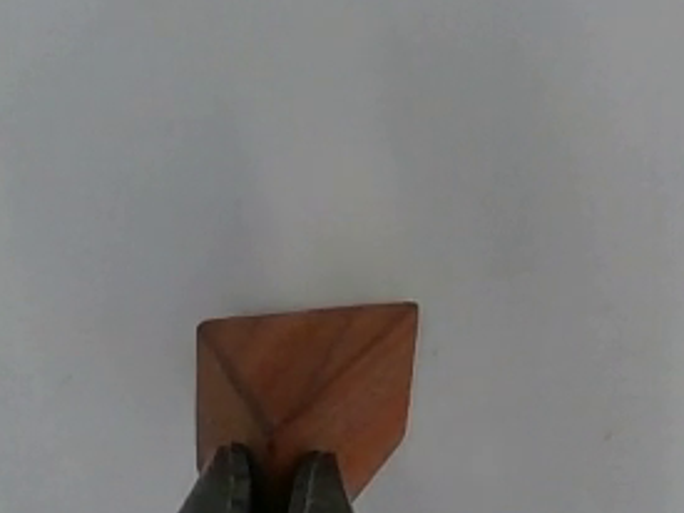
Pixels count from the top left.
**Question:** What's the camera depth reading for the spot at 419,158? Use cm. A rough figure will do.
**Answer:** approximately 18 centimetres

**Question:** distance camera the spot at 8,242
Use cm. A rough figure will do.
**Answer:** approximately 18 centimetres

**Question:** Please report the distance between the lens and the spot at 528,501. Use cm. A rough figure will do.
**Answer:** approximately 20 centimetres

